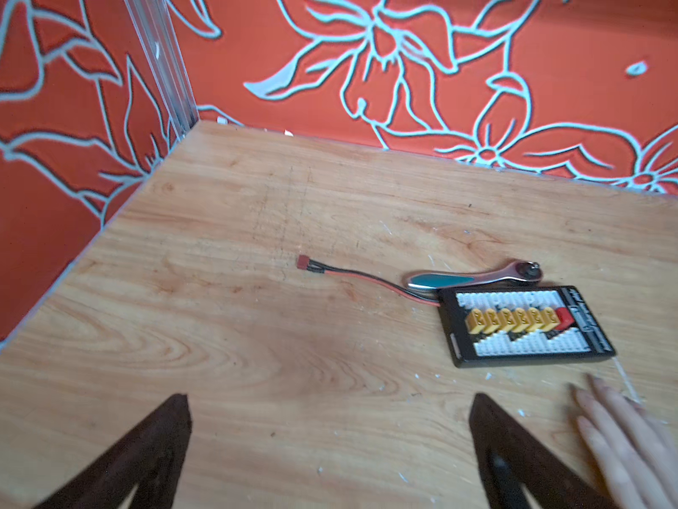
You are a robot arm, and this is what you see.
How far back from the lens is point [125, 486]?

6.8 centimeters or so.

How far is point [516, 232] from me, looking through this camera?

Point [516, 232] sits about 36.5 centimeters away.

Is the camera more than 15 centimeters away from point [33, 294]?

yep

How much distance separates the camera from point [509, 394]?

I'd say 25.4 centimeters.

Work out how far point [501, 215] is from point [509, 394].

I get 21.4 centimeters.

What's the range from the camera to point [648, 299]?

I'd say 32.1 centimeters.

